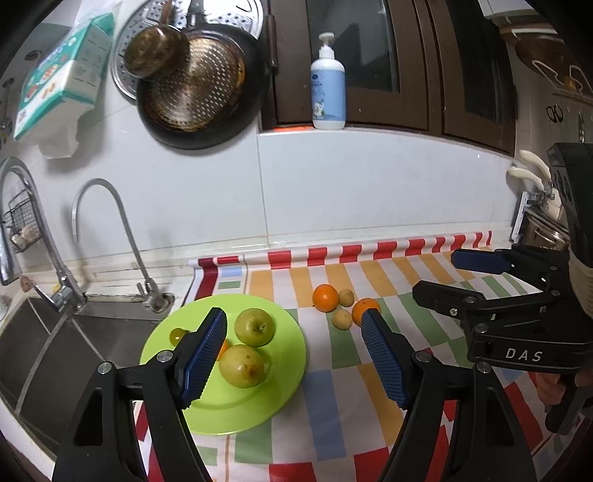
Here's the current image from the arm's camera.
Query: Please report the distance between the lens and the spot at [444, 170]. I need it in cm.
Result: Looks like 38.2 cm.
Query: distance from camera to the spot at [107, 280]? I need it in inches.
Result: It's roughly 16.6 in from the lens.
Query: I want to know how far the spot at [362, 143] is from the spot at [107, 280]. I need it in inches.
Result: Approximately 25.2 in.
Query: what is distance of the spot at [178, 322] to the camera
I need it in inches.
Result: Its depth is about 11.9 in.
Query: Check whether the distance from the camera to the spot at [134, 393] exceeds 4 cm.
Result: yes
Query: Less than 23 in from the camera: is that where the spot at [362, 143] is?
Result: yes
